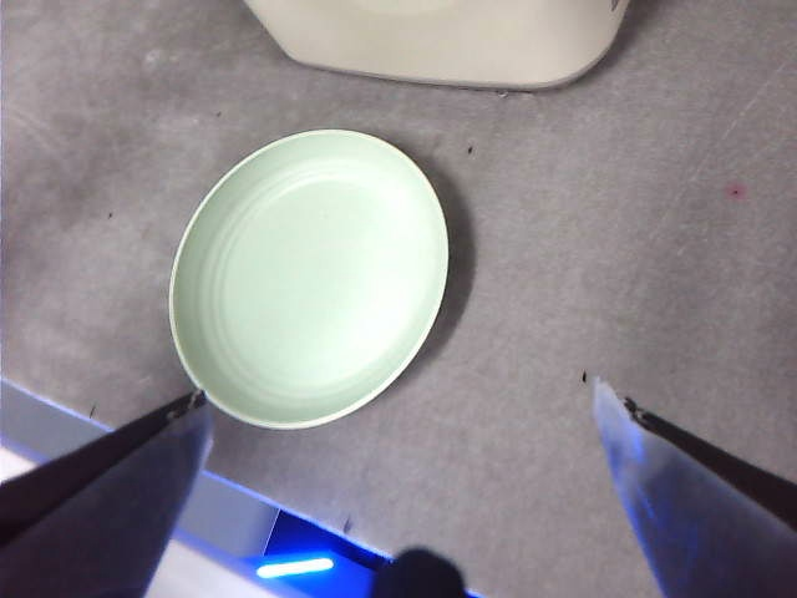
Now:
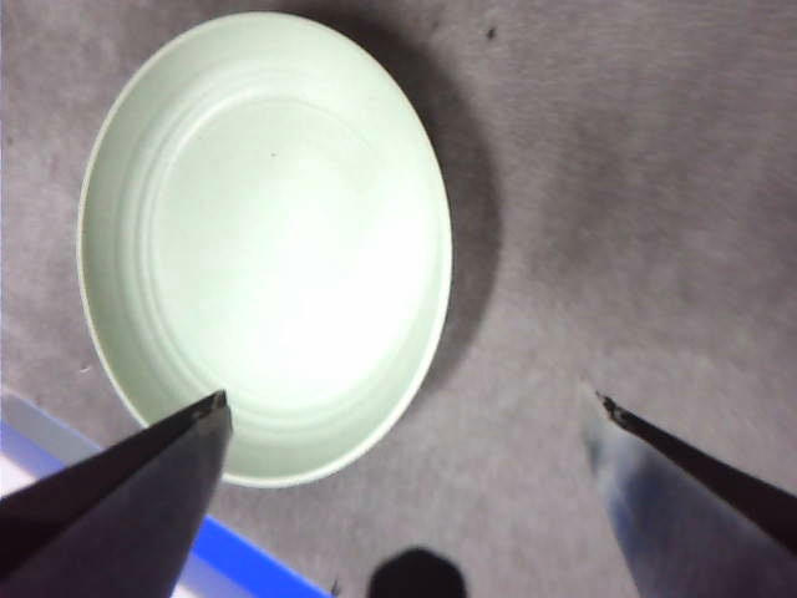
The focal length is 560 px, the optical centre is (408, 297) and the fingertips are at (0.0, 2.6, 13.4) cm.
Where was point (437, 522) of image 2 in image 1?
[431, 454]
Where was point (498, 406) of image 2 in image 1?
[474, 366]
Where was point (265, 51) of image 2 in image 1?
[330, 153]
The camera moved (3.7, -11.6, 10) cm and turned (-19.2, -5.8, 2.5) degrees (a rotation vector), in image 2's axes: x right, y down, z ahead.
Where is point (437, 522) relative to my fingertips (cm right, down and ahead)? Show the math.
In image 1: (431, 454)
Lens distortion: small
Without the rotation = (431, 454) rotated by (19.2, 5.8, -2.5) degrees = (490, 260)
Shift in y = 260 − 522 = -262 px
Pixels from centre = 260 − 297 = -37 px
Depth = (focal length × move down − pixels from centre × move ahead) / shift = (560 × (-11.6) − (-37) × 10) / (-262) = (-6496 − (-370)) / (-262) = -6126 / (-262) = 23.4 cm
Right of the camera = (x − centre x) × depth / focal length = (437 − 408) × 23.4 / 560 = 1.2 cm
Down from the camera = (y − centre y) × depth / focal length = (522 − 297) × 23.4 / 560 = 9.4 cm
From the fingertips = (right, down, depth) − fingertips = (1.2, 9.4, 23.4) − (0.0, 2.6, 13.4) = (1.2, 6.8, 10.0) cm
Between the fingers? no
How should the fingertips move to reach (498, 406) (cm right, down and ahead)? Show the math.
In image 1: (474, 366)
Lens distortion: small
Without the rotation = (474, 366) rotated by (19.2, 5.8, -2.5) degrees = (533, 171)
Shift in y = 171 − 406 = -235 px
Pixels from centre = 171 − 297 = -126 px
Depth = (focal length × move down − pixels from centre × move ahead) / shift = (560 × (-11.6) − (-126) × 10) / (-235) = (-6496 − (-1260)) / (-235) = -5236 / (-235) = 22.3 cm
Right of the camera = (x − centre x) × depth / focal length = (498 − 408) × 22.3 / 560 = 3.6 cm
Down from the camera = (y − centre y) × depth / focal length = (406 − 297) × 22.3 / 560 = 4.3 cm
From the fingertips = (right, down, depth) − fingertips = (3.6, 4.3, 22.3) − (0.0, 2.6, 13.4) = (3.6, 1.7, 8.9) cm
Between the fingers? no
